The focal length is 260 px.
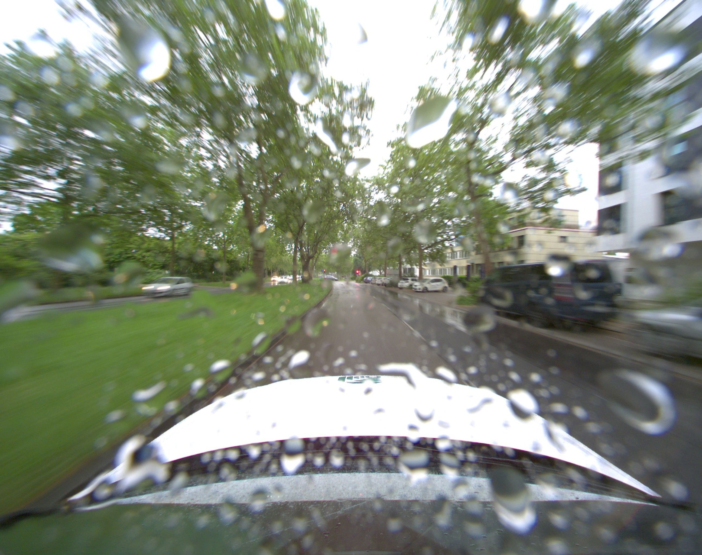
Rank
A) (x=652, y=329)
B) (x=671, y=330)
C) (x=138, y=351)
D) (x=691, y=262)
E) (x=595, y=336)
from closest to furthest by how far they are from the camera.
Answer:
1. (x=138, y=351)
2. (x=671, y=330)
3. (x=652, y=329)
4. (x=595, y=336)
5. (x=691, y=262)

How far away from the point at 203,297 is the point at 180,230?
25322 mm

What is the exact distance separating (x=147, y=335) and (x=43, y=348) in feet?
4.22

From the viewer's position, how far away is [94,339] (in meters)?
4.74

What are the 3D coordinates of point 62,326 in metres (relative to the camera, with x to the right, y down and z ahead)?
(-6.37, 1.07, 5.70)

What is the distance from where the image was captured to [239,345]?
4.91m

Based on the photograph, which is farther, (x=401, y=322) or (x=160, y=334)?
(x=401, y=322)

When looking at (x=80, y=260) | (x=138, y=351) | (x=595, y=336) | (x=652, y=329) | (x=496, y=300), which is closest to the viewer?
(x=138, y=351)

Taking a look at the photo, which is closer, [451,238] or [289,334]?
[289,334]

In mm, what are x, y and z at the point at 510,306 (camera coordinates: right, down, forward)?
(5499, 1066, 9369)

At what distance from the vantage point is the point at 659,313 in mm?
4975

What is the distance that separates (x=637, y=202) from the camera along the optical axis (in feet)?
58.3

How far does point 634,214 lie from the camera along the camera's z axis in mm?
17972

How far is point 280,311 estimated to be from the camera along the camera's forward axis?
28.7 feet

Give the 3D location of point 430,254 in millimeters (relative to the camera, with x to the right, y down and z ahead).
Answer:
(10232, -2911, 35881)

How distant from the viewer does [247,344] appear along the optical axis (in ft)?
16.4

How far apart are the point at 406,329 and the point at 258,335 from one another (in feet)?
13.3

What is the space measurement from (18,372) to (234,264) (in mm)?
61172

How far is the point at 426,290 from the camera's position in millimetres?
25716

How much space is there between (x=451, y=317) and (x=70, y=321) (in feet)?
35.8

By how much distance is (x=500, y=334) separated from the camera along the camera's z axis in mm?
6995

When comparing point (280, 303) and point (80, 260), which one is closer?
point (280, 303)

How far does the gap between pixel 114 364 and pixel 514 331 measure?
28.1 feet
